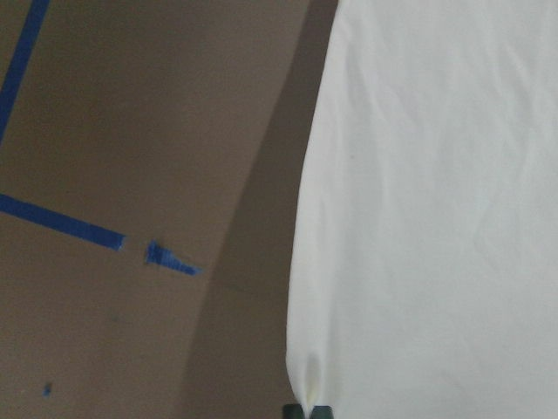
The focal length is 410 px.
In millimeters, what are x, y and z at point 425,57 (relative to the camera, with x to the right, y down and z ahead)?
(84, -89, 234)

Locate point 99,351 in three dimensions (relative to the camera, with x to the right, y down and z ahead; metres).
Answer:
(-0.105, 0.082, 0.238)

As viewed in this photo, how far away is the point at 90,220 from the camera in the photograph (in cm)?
23.9

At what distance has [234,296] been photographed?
0.779 ft

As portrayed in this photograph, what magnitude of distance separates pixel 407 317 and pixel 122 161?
0.618 feet

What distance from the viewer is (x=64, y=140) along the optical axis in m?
0.239

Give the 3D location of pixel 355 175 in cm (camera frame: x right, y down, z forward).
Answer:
(4.4, -2.1, 23.4)

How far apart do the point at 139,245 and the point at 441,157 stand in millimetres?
182

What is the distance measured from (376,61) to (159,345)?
207mm

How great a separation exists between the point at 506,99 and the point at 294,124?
0.122 m

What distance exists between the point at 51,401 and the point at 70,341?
1.47 inches

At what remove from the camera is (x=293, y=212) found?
23.6 centimetres

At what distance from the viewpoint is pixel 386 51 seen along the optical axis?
23.4 cm

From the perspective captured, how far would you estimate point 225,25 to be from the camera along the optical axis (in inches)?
9.34

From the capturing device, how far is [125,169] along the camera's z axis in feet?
0.783

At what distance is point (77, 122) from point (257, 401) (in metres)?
0.195

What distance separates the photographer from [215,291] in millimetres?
238

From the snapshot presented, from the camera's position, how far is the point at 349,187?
0.233 m
